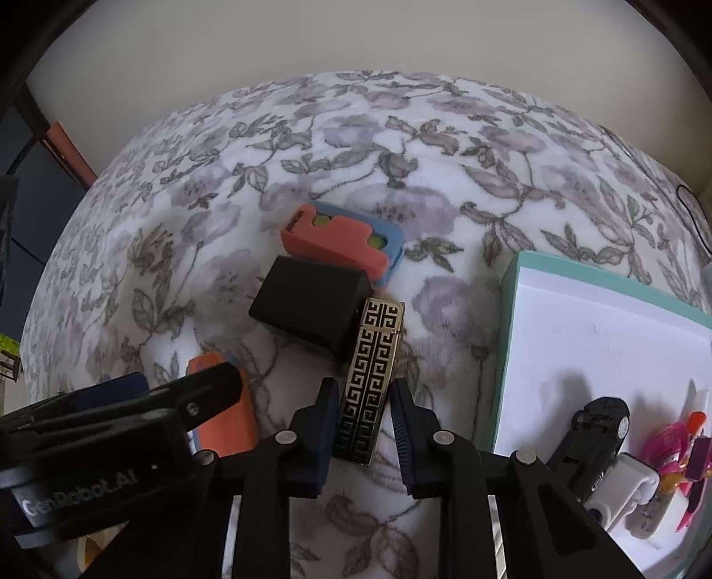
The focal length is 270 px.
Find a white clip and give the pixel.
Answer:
[627, 486]

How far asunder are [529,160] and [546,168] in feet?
0.056

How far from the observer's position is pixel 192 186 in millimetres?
229

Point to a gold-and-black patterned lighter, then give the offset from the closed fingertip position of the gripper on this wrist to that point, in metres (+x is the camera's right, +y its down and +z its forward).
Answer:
[369, 356], offset (0.003, -0.017, -0.004)

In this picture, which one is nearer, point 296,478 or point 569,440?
point 296,478

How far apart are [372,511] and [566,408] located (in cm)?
11.6

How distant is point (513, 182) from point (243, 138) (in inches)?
11.28

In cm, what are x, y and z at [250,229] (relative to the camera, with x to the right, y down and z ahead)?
(-8.3, -6.4, 18.8)

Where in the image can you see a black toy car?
[600,428]

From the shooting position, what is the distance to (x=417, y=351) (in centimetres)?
14.0

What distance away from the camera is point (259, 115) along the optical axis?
272 mm

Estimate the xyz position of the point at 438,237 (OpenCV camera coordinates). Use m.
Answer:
(0.048, -0.048, 0.162)

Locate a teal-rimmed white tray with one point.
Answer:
[507,334]

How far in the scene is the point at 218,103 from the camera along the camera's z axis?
339 millimetres

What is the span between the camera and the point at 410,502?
112 mm

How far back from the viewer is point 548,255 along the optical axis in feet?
0.373

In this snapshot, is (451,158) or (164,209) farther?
(164,209)

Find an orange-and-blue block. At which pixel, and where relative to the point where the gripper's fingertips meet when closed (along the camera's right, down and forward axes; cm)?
(338, 243), offset (-1.3, -7.5, 1.7)

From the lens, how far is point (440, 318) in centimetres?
14.4

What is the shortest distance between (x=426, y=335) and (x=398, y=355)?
0.018 m

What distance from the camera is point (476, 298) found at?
145 millimetres

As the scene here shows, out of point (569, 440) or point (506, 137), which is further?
point (506, 137)

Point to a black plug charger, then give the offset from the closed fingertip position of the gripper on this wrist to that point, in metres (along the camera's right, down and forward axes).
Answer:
(312, 307), offset (-0.024, -0.039, -0.004)
